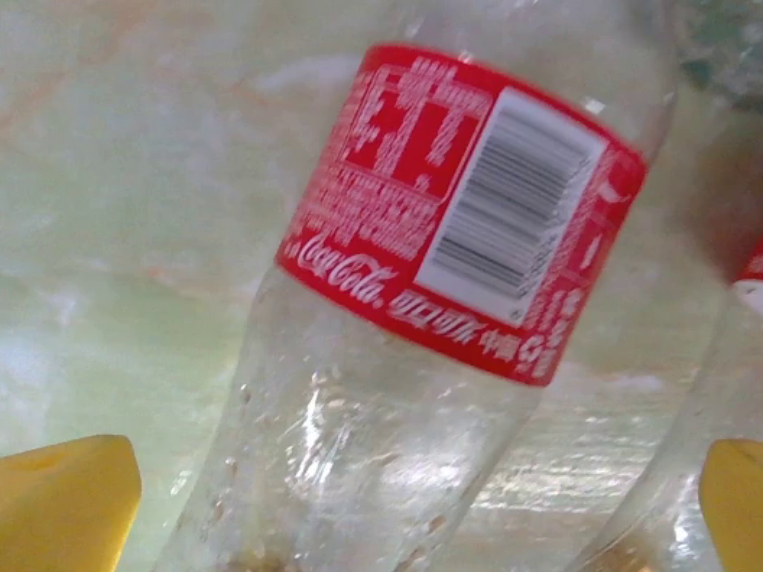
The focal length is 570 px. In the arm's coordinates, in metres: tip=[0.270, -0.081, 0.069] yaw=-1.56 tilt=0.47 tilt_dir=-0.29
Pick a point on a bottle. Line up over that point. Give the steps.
Bottle: at (461, 211)
Going straight down, the gripper lands at: (416, 425)
Gap right in the image ≈ 0.006 m
Gap up in the image ≈ 0.037 m
Image right, in the arm's axes = (cos(yaw), sin(yaw)) = (cos(-1.56), sin(-1.56)) = (0.011, -1.000)
Image up, in the arm's axes = (-sin(yaw), cos(yaw)) = (1.000, 0.011)
Move = gap right · image right + gap up · image up = 0.006 · (0.011, -1.000) + 0.037 · (1.000, 0.011) = (0.037, -0.006) m
New position = tip + move = (0.270, -0.081) + (0.037, -0.006) = (0.307, -0.087) m
Distance to move = √(0.037² + (-0.006)²) = 0.037 m
Lined up before the move (within 0.02 m)? 0.037 ≥ 0.02, so no
